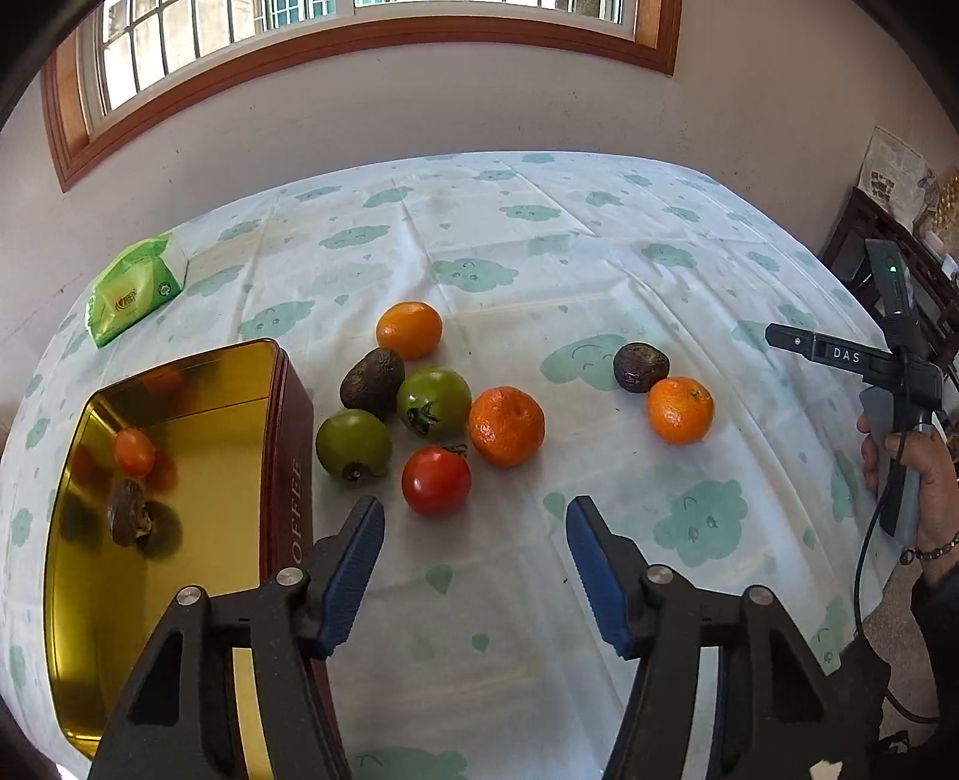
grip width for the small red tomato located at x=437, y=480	0.029 m
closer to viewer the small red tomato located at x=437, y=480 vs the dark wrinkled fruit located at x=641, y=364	the small red tomato
